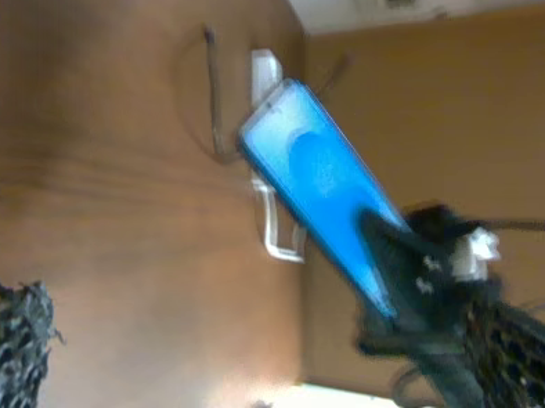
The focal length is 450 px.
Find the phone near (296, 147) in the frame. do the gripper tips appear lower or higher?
Lower
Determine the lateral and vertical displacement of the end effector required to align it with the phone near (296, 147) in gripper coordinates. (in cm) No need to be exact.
Right: 2 cm and down: 5 cm
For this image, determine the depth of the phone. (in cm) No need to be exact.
Approx. 29 cm
